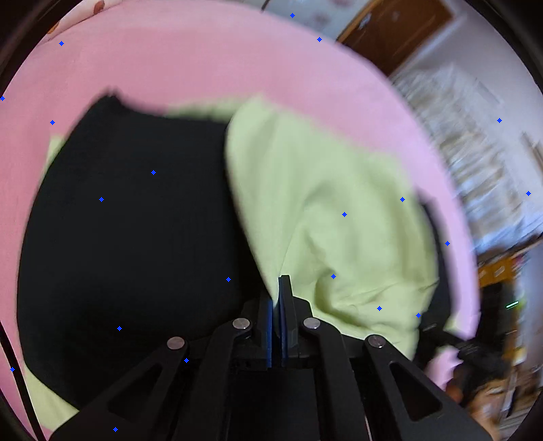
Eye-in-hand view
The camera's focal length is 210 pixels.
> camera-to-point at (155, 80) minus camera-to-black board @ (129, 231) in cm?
7.7
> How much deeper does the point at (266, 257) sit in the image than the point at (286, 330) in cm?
3.7
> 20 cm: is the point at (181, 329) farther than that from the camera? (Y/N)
N
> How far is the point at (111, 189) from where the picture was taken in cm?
10.9
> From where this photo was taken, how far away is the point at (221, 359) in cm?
5.6
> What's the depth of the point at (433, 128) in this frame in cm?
96.6
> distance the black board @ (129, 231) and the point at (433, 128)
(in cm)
162.3
